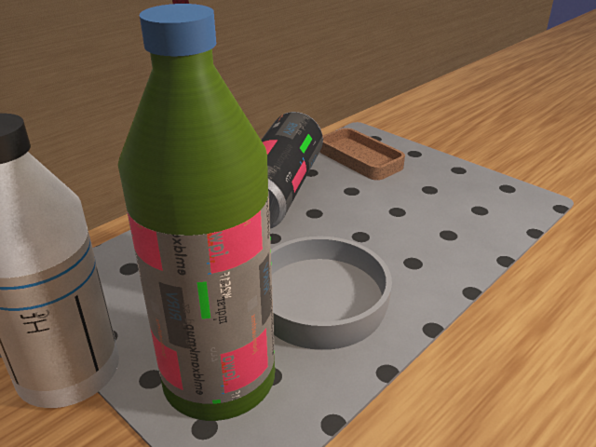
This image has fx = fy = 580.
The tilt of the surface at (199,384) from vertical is 0°.
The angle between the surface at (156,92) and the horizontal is 63°.
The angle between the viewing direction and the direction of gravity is 56°.
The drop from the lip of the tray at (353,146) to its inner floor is 1.1 centimetres.
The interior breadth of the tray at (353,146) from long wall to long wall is 3.9 centimetres.
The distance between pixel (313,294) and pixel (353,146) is 24.1 centimetres.
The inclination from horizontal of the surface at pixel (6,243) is 61°.
